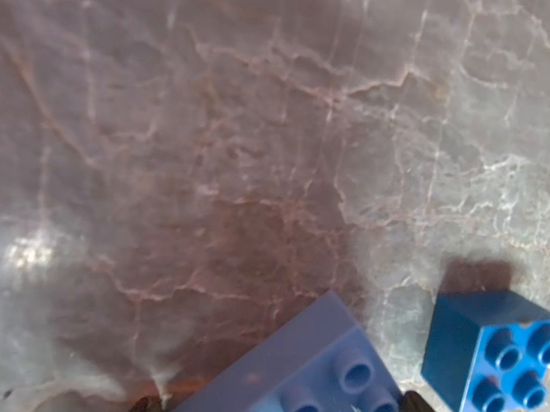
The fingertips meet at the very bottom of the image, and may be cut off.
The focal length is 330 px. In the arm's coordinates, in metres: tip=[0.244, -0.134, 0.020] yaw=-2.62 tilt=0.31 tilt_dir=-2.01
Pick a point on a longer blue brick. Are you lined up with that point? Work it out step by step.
Longer blue brick: at (249, 378)
Going straight down, the gripper lands at: (279, 410)
Offset right in the image ≈ -0.008 m
Offset up in the image ≈ 0.012 m
Image right, in the arm's axes = (cos(yaw), sin(yaw)) = (cos(-2.62), sin(-2.62)) = (-0.867, -0.498)
Image up, in the arm's axes = (-sin(yaw), cos(yaw)) = (0.498, -0.867)
Move = offset right × image right + offset up × image up = -0.008 × (-0.867, -0.498) + 0.012 × (0.498, -0.867) = (0.013, -0.006) m
Goal = tip + move = (0.244, -0.134) + (0.013, -0.006) = (0.257, -0.140) m
Length of the move = √(0.013² + (-0.006)²) = 0.014 m
Lined up (within 0.02 m)? 0.014 < 0.02, so yes
